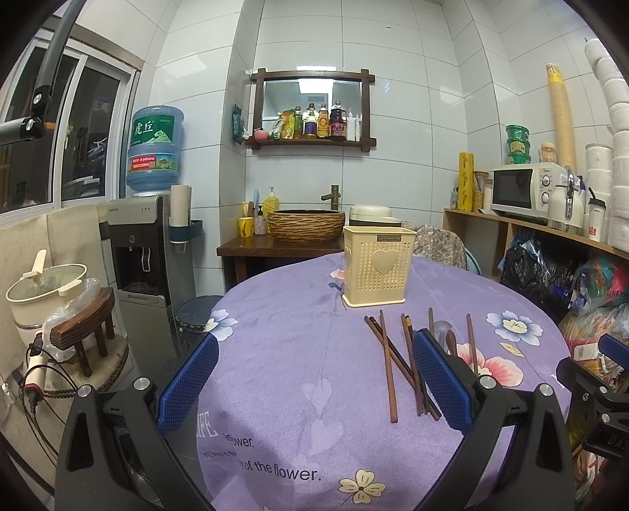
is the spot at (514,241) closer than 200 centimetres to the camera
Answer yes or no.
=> Yes.
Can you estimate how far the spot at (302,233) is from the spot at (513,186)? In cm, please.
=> Approximately 106.5 centimetres.
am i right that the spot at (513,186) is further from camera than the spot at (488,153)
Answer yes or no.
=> No.
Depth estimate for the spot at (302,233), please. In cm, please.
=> Approximately 104.6 centimetres.
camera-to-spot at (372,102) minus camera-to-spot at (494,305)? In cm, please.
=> Approximately 79.2 centimetres.
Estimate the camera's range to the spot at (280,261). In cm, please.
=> Approximately 127.8 centimetres.
